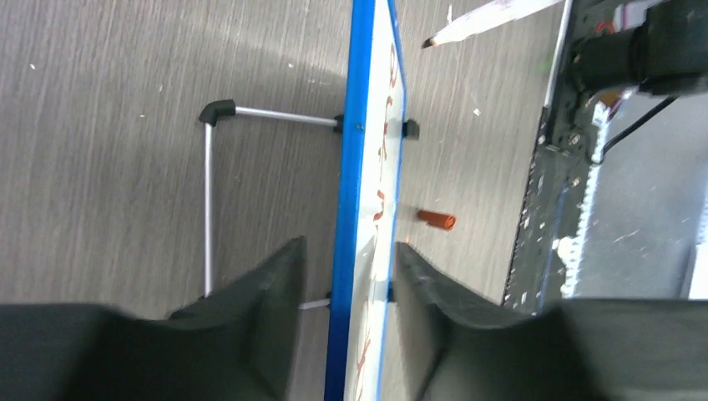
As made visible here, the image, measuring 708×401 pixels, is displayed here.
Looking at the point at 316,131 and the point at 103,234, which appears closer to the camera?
the point at 103,234

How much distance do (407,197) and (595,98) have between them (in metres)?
0.292

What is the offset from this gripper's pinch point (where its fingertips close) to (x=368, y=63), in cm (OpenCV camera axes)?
(0.6, -5.4, -5.6)

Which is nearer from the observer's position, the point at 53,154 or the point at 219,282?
the point at 53,154

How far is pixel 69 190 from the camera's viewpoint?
217 mm

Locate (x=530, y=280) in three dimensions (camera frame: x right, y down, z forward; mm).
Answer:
(212, 93, 430)

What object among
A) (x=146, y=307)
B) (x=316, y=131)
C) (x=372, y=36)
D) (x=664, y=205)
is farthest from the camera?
(x=664, y=205)

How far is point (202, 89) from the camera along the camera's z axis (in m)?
0.245

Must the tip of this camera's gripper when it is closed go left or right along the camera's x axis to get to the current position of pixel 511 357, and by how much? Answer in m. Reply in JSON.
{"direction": "right", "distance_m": 0.022}

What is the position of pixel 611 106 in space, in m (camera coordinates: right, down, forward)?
(0.336, -0.125, 0.464)

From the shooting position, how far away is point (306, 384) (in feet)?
1.009

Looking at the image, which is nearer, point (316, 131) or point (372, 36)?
point (372, 36)

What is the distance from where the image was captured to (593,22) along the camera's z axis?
0.418 m

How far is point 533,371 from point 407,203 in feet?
0.975

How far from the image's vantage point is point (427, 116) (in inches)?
13.14

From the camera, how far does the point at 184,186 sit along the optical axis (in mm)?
246

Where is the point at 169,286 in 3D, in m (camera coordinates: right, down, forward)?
(-0.128, 0.058, 0.249)

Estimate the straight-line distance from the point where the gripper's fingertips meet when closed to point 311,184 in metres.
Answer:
0.146

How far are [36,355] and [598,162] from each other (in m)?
0.556

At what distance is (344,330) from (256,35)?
0.756ft

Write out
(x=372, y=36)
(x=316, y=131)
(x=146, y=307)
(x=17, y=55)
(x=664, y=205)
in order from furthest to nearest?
(x=664, y=205)
(x=316, y=131)
(x=146, y=307)
(x=17, y=55)
(x=372, y=36)

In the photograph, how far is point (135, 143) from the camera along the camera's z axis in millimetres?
230

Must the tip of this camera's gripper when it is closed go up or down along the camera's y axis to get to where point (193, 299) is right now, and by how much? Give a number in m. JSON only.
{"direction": "down", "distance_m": 0.051}

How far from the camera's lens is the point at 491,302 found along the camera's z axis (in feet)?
0.278

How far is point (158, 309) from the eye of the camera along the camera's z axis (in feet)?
0.811

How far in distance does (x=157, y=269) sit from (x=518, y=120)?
0.373 m

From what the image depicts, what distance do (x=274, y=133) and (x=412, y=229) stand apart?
155mm
